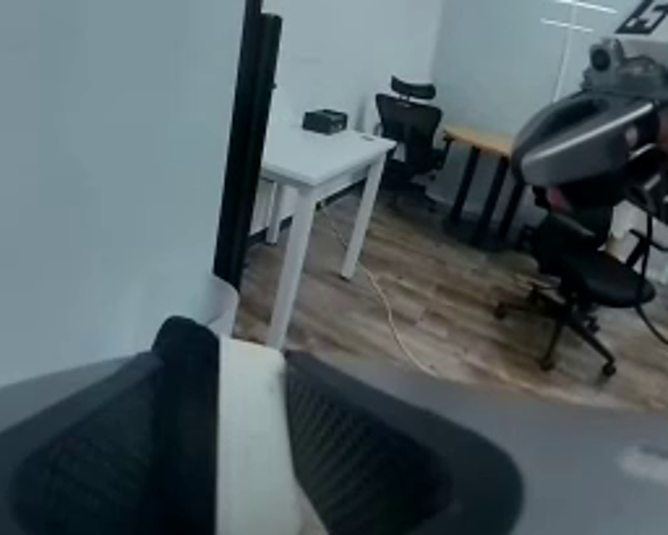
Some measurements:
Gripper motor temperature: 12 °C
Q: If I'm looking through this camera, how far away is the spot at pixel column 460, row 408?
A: 8.1 centimetres from the camera.
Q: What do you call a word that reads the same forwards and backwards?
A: A palindrome
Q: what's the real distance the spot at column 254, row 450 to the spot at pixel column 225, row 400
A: Estimated: 1.6 centimetres.
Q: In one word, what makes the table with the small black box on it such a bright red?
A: White
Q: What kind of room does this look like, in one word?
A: Office
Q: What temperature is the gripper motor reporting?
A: The gripper motor is reporting 12 °C.
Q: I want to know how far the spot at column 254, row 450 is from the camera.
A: Somewhere near 10.6 centimetres.
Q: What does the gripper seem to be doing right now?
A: It seems to be holding a pale, off-white block-like object between its two dark fingers.
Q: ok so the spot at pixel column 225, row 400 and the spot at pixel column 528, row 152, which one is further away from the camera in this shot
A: the spot at pixel column 528, row 152
